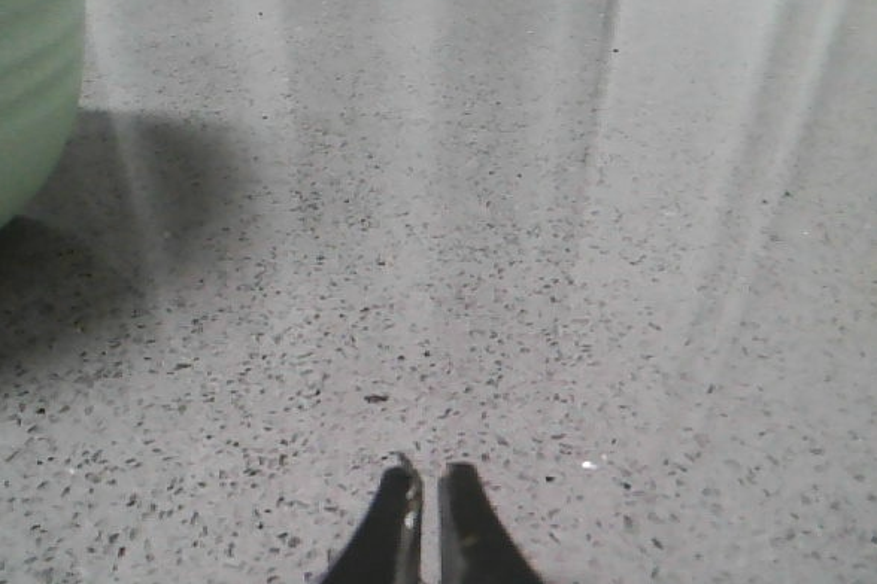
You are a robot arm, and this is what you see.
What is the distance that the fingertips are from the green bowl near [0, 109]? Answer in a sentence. That's about 0.149 m.
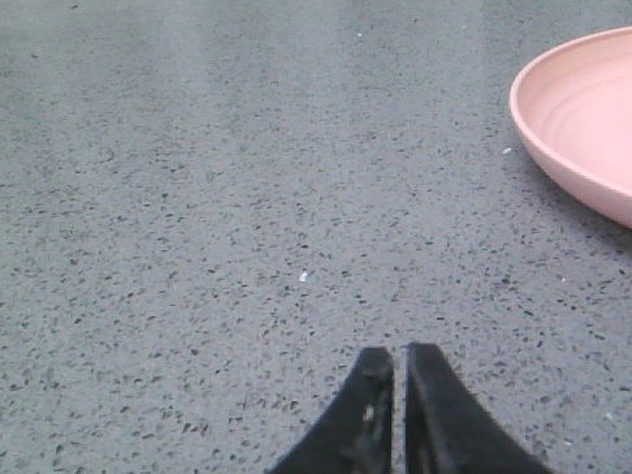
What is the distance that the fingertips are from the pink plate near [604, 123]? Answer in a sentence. That's about 0.226 m.
